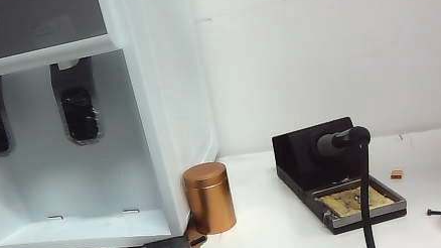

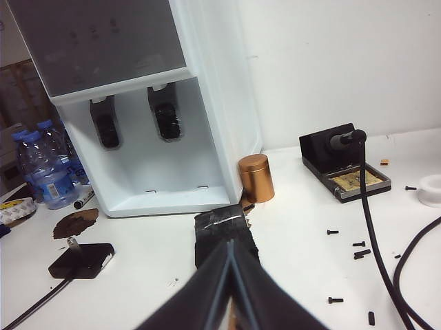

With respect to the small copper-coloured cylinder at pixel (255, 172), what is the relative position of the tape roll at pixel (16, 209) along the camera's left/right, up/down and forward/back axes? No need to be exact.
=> left by 457 millimeters, then down by 78 millimeters, then forward by 165 millimeters
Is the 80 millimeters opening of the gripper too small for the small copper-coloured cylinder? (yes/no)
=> no
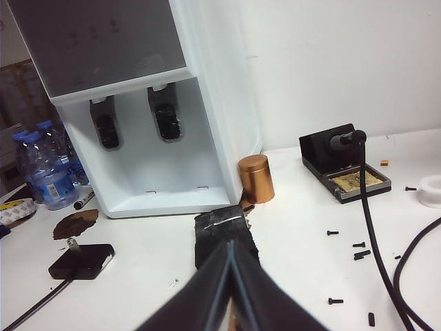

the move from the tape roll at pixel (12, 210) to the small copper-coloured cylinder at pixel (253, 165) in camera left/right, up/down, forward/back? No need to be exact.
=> right by 457 millimeters, then up by 88 millimeters, then back by 162 millimeters
